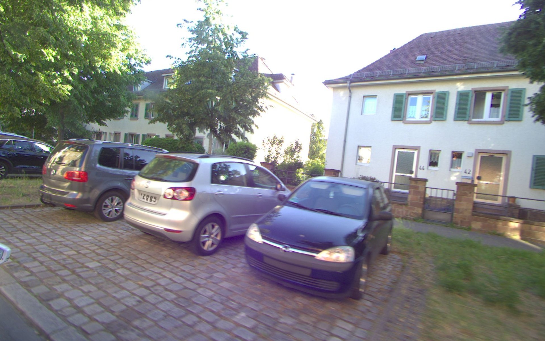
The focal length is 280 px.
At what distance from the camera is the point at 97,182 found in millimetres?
5626

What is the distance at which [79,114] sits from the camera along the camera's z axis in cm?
1700

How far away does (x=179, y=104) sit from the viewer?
32.0 feet

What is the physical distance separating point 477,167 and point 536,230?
4.80 meters

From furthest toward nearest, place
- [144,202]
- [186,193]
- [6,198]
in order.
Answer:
[6,198]
[144,202]
[186,193]

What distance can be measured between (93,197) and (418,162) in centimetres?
1366

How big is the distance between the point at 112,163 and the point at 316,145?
1308 inches

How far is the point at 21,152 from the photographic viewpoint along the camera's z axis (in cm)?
1058

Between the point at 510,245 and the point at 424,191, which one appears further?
the point at 424,191

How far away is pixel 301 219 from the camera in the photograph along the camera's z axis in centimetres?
368

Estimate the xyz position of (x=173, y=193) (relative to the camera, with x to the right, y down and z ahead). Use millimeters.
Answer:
(-1481, 224, 4131)

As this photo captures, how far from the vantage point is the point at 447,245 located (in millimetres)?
6495

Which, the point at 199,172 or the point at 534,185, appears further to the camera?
the point at 534,185

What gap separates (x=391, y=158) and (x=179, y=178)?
500 inches

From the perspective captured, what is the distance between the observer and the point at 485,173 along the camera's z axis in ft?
41.5

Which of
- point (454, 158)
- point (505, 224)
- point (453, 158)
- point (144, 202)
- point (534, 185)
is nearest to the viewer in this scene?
point (144, 202)

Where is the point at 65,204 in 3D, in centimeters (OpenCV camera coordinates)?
(-401, 49, 539)

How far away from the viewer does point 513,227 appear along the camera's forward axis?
8.86 m

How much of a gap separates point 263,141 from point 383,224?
13006 millimetres

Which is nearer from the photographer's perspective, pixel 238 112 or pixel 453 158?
pixel 238 112

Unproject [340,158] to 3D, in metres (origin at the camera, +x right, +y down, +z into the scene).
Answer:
(3.79, -1.06, 16.00)

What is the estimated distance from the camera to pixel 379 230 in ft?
13.3

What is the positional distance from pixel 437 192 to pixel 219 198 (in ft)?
40.8
